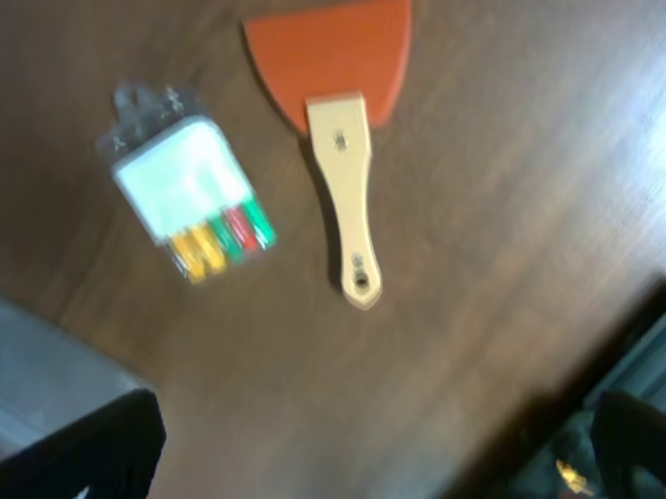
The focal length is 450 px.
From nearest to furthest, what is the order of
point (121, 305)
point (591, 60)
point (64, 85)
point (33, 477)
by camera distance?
point (33, 477) → point (591, 60) → point (64, 85) → point (121, 305)

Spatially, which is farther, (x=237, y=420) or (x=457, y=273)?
(x=237, y=420)

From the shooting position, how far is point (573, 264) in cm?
27.8

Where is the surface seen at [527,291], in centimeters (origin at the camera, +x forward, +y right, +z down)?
(28.8, 12.9, 2.8)

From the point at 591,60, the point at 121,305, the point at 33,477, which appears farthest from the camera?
the point at 121,305

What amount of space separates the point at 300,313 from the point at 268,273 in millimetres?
36

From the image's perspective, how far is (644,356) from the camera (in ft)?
0.885

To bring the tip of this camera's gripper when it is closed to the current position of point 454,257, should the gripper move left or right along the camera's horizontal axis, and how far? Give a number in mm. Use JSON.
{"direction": "right", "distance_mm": 72}

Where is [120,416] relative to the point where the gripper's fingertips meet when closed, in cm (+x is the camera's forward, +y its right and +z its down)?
(-0.9, -4.7, -0.4)

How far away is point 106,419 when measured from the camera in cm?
8.2

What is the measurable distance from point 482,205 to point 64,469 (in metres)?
0.255

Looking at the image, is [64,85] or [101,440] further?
[64,85]

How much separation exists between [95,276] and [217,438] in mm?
154

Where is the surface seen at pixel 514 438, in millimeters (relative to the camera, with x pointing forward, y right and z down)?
(317, 132, 138)

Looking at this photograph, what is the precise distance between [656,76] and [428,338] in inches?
8.39

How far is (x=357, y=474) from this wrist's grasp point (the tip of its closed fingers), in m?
0.289

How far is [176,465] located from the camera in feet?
1.224

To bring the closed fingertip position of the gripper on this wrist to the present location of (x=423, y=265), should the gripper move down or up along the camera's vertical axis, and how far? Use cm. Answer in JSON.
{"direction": "up", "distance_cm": 2.4}

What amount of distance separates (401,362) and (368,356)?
0.024 m

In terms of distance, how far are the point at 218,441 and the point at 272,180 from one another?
0.211m

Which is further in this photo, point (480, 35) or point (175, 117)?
point (175, 117)

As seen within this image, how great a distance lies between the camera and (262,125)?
0.291 m

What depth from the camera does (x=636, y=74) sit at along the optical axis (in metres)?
0.245

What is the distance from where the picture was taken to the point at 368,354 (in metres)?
0.319

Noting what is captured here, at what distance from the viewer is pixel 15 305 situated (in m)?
0.357

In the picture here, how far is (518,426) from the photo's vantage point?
31.4 cm

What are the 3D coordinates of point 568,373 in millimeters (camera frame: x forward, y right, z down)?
(298, 163, 86)
